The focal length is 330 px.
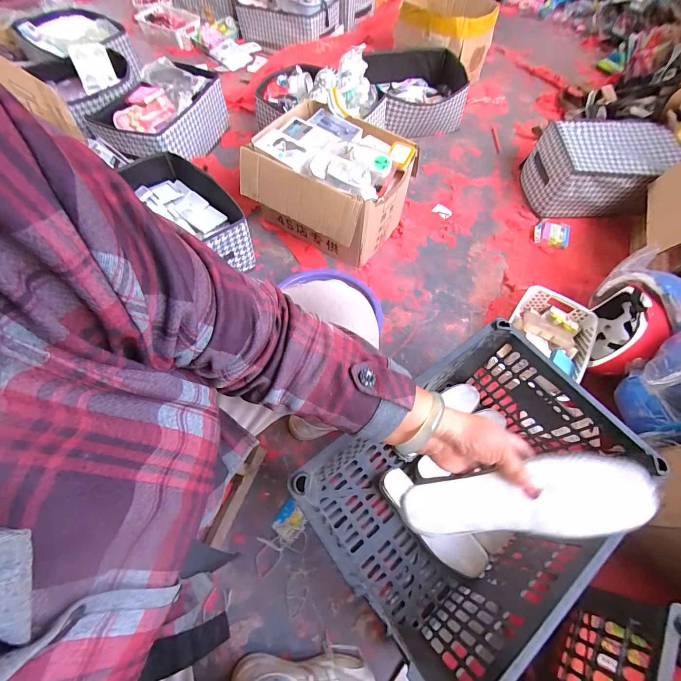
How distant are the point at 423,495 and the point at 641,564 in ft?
1.813

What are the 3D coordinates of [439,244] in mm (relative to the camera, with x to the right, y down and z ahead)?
(334, -324, 1109)

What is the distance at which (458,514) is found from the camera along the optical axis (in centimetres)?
35.9

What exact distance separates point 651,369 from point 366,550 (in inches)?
27.43

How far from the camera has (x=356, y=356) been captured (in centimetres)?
33.2

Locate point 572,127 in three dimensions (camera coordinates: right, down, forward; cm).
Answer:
(76.4, -70.1, 107.9)

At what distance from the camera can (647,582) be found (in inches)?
23.10

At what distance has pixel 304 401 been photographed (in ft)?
1.033

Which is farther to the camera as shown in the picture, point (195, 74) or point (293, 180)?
point (195, 74)

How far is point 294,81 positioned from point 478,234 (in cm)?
97.1

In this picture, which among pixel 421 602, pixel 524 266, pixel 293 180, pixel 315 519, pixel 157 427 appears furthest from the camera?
pixel 524 266

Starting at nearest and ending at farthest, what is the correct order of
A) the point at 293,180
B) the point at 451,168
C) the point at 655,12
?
the point at 293,180 < the point at 451,168 < the point at 655,12

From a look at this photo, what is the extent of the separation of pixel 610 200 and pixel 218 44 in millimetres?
2180

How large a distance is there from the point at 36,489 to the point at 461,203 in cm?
132.6

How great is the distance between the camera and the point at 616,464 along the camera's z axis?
0.324 meters

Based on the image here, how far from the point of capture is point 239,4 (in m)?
1.951

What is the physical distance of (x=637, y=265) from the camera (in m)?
0.825

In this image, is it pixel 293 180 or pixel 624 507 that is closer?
pixel 624 507

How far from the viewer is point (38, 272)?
0.470 feet

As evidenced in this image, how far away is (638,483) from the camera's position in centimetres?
31.4

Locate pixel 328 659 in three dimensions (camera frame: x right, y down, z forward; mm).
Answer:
(-22, 565, 580)

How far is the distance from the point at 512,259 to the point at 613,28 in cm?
186.3

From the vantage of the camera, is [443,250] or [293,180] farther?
[443,250]
